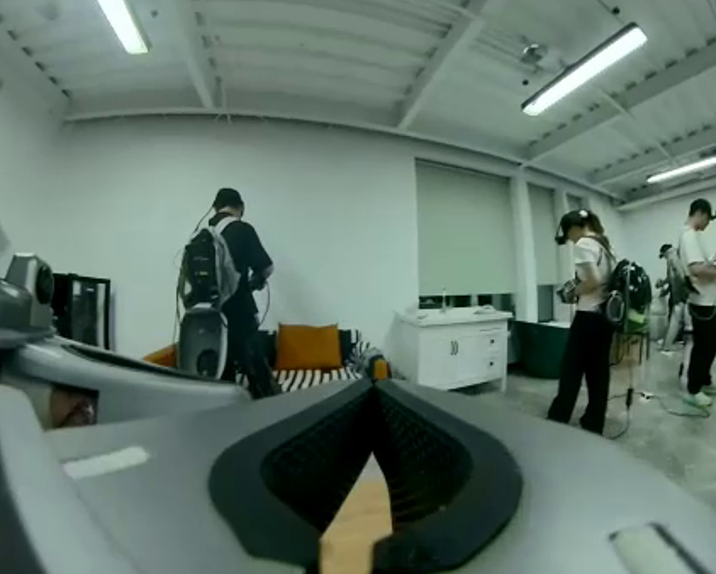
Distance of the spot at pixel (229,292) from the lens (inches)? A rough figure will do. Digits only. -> 53
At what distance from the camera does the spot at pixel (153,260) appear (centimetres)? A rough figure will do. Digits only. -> 202
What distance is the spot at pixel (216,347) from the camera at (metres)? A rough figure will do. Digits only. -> 1.34
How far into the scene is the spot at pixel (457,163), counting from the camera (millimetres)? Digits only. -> 2728
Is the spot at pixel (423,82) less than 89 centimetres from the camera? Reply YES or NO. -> NO
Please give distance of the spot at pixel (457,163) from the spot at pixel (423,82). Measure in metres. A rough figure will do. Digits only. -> 1.26
